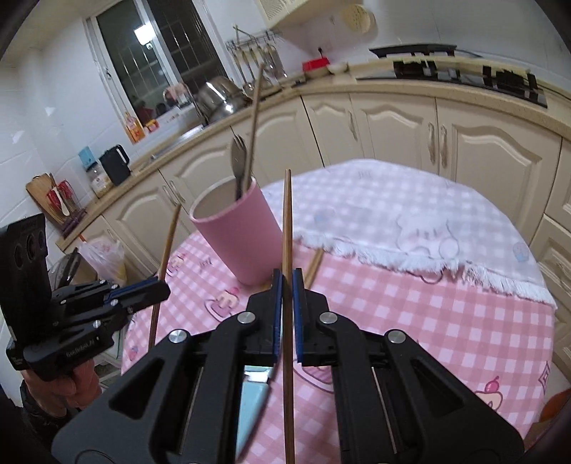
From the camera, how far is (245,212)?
205 mm

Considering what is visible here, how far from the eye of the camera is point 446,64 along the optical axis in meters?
0.439

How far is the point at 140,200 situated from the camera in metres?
0.968

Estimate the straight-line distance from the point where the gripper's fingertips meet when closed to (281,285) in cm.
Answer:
2.4

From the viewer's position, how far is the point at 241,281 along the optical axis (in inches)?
10.30

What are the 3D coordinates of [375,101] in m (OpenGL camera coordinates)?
(0.326, 0.440, -0.690)

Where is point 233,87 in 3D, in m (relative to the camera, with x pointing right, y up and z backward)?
(-0.336, 0.822, -1.164)

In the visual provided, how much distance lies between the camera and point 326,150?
1.247 m

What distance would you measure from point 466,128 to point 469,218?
16.88 inches

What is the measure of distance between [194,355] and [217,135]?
1117 mm

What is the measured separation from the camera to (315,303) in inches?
3.57

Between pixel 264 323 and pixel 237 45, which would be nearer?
pixel 264 323

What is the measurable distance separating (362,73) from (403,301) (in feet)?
3.846

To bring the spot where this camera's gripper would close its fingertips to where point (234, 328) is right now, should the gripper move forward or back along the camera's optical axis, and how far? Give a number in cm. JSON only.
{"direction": "back", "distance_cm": 5.7}

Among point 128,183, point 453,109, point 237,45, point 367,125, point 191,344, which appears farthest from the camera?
point 237,45

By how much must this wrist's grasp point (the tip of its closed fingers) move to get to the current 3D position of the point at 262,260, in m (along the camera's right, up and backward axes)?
(-0.028, -0.008, -0.108)

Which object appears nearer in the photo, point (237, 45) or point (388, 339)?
point (388, 339)

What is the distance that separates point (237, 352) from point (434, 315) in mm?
179

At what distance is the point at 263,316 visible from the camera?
8.1 centimetres

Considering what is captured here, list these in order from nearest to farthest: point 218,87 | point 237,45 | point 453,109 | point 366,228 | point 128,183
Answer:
point 366,228
point 453,109
point 128,183
point 218,87
point 237,45

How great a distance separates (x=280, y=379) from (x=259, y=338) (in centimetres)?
13.4

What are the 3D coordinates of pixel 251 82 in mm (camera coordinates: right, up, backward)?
(-276, 1050, -1446)

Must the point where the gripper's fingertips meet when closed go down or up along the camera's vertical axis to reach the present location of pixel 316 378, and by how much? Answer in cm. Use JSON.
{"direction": "down", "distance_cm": 9.9}

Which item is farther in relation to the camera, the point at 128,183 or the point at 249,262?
the point at 128,183

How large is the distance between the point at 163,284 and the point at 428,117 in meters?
0.749

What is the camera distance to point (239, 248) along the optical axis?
219 mm

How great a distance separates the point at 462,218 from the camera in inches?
8.19
